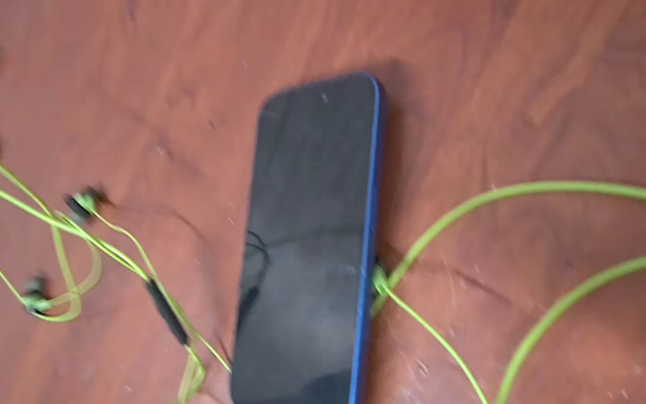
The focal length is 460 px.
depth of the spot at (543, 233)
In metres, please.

Depth: 0.176 metres.

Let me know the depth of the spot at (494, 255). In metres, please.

The depth is 0.182 metres.

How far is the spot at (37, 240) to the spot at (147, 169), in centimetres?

The distance is about 12.2 centimetres.

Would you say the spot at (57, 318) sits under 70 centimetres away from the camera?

Yes.

